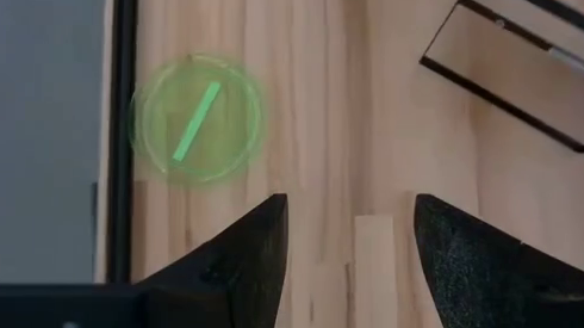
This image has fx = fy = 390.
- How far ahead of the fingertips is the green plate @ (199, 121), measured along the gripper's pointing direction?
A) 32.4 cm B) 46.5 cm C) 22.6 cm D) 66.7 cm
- A
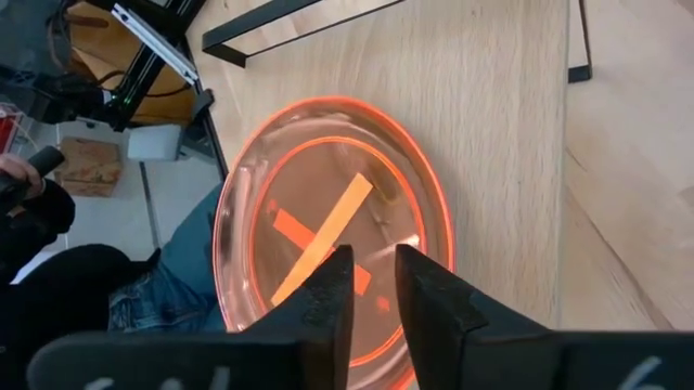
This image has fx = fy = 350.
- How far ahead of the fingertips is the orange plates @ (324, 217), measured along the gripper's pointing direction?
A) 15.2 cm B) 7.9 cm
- B
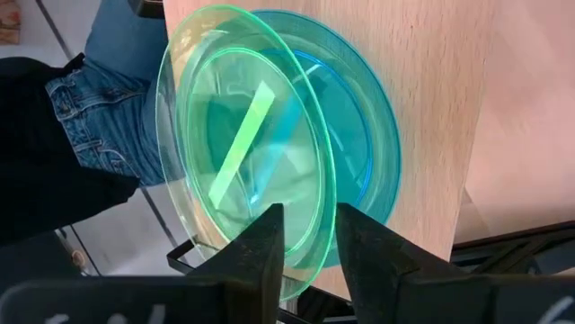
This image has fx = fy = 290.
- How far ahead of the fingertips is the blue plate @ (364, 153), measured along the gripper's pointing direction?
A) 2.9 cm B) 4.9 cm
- B
